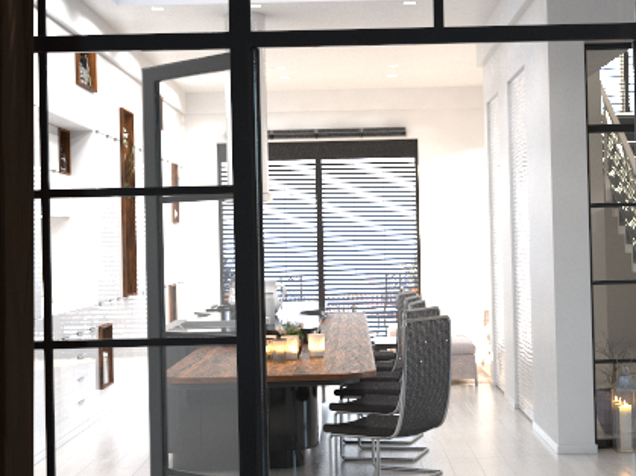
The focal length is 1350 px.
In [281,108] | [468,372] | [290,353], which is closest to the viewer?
[290,353]

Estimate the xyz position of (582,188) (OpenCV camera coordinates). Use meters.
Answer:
(1.72, -0.32, 8.72)

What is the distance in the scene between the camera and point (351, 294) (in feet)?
56.8

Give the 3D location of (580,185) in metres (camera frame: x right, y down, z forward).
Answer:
(1.71, -0.34, 8.72)

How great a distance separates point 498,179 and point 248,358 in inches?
309

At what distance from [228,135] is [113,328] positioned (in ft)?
2.50

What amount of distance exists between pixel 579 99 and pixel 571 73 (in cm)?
18

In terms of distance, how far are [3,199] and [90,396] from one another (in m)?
0.78

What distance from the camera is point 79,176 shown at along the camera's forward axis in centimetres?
461

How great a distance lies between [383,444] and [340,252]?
8261 millimetres

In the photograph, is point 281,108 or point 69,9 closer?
point 69,9

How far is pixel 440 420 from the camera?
7205 mm

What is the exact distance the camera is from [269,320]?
8634mm

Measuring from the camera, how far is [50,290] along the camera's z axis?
4608 mm

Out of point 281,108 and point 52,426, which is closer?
point 52,426

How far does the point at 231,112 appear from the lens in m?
4.58

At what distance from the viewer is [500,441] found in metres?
9.32

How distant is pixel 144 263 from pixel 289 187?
1295 centimetres

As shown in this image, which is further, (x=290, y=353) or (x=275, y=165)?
(x=275, y=165)

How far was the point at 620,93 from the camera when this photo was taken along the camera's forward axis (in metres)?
8.90

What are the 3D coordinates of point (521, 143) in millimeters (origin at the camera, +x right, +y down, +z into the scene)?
(1588, -741, 10440)

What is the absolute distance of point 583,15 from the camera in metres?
4.57

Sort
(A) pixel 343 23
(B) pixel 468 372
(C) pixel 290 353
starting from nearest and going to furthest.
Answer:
1. (A) pixel 343 23
2. (C) pixel 290 353
3. (B) pixel 468 372
